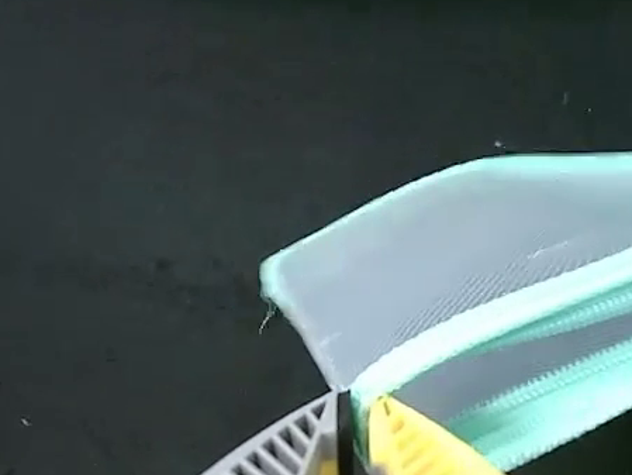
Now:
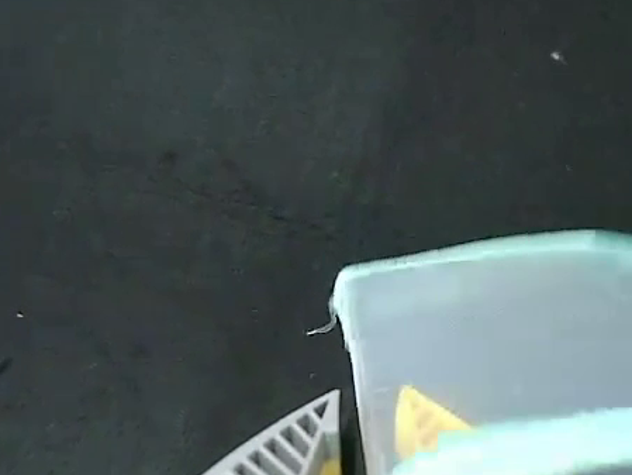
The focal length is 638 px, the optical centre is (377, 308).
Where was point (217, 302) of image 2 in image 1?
[212, 386]
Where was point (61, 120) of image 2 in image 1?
[65, 245]
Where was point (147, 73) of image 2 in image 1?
[141, 198]
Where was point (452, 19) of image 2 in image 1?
[403, 123]
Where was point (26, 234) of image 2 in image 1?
[33, 347]
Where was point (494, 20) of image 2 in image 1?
[439, 119]
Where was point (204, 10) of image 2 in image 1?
[189, 142]
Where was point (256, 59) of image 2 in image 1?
[236, 175]
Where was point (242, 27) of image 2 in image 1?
[223, 151]
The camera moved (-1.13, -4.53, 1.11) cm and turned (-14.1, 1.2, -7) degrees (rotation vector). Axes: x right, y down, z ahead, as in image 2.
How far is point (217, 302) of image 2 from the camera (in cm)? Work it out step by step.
Match in image 1: (212, 386)
Lens distortion: small
With the camera's turn undone = (212, 386) rotated by (14.1, -1.2, 7) degrees = (198, 207)
Disparity in y = 207 - 302 = -95 px
Pixels from centre = 207 - 308 = -101 px
Depth = (focal length × move down - pixels from centre × move ahead) / disparity = (638 × (-4.53) - (-101) × 1.11) / (-95) = (-2890.14 - (-112.11)) / (-95) = -2778.03 / (-95) = 29.2 cm
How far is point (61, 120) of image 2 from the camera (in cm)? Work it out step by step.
Match in image 1: (65, 245)
Lens distortion: small
With the camera's turn undone = (65, 245) rotated by (14.1, -1.2, 7) degrees = (48, 35)
Disparity in y = 35 - 120 = -85 px
Pixels from centre = 35 - 308 = -273 px
Depth = (focal length × move down - pixels from centre × move ahead) / disparity = (638 × (-4.53) - (-273) × 1.11) / (-85) = (-2890.14 - (-303.03)) / (-85) = -2587.11 / (-85) = 30.4 cm
